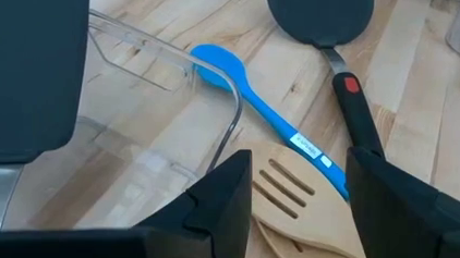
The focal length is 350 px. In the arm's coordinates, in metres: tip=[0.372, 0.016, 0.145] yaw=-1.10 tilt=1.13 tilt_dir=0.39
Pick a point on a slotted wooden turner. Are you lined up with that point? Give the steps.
Slotted wooden turner: at (301, 208)
Going straight down, the gripper lands: below the image
Gap right in the image ≈ 0.034 m
Gap up in the image ≈ 0.060 m
Image right, in the arm's axes = (cos(yaw), sin(yaw)) = (cos(-1.10), sin(-1.10)) = (0.454, -0.891)
Image up, in the arm's axes = (-sin(yaw), cos(yaw)) = (0.891, 0.454)
Move = gap right · image right + gap up · image up = 0.034 · (0.454, -0.891) + 0.060 · (0.891, 0.454) = (0.069, -0.003) m
Target = tip + move = (0.372, 0.016) + (0.069, -0.003) = (0.441, 0.013) m
Distance to move = √(0.069² + (-0.003)²) = 0.069 m
Lined up (within 0.02 m)? 0.069 ≥ 0.02, so no
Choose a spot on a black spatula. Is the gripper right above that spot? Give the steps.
Black spatula: at (14, 16)
Going straight down, the gripper lands: below the image
Gap right in the image ≈ -0.154 m
Gap up in the image ≈ 0.114 m
Image right, in the arm's axes = (cos(yaw), sin(yaw)) = (cos(-1.10), sin(-1.10)) = (0.454, -0.891)
Image up, in the arm's axes = (-sin(yaw), cos(yaw)) = (0.891, 0.454)
Move = gap right · image right + gap up · image up = -0.154 · (0.454, -0.891) + 0.114 · (0.891, 0.454) = (0.032, 0.189) m
Target = tip + move = (0.372, 0.016) + (0.032, 0.189) = (0.404, 0.205) m
Distance to move = √(0.032² + 0.189²) = 0.192 m
Lined up (within 0.02 m)? 0.192 ≥ 0.02, so no
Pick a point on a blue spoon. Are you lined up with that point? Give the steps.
Blue spoon: at (210, 52)
Going straight down, the gripper lands: below the image
Gap right in the image ≈ -0.049 m
Gap up in the image ≈ 0.215 m
Image right, in the arm's axes = (cos(yaw), sin(yaw)) = (cos(-1.10), sin(-1.10)) = (0.454, -0.891)
Image up, in the arm's axes = (-sin(yaw), cos(yaw)) = (0.891, 0.454)
Move = gap right · image right + gap up · image up = -0.049 · (0.454, -0.891) + 0.215 · (0.891, 0.454) = (0.169, 0.141) m
Target = tip + move = (0.372, 0.016) + (0.169, 0.141) = (0.541, 0.157) m
Distance to move = √(0.169² + 0.141²) = 0.220 m
Lined up (within 0.02 m)? 0.220 ≥ 0.02, so no
